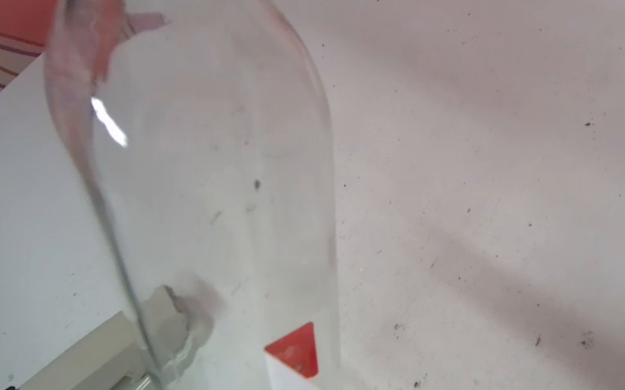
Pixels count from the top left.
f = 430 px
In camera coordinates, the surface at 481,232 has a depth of 24.1 cm.
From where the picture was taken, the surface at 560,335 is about 19.7 cm away.
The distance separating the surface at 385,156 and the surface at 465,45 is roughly 10.4 cm.
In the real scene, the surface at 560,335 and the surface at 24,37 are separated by 60.6 cm, point to point.
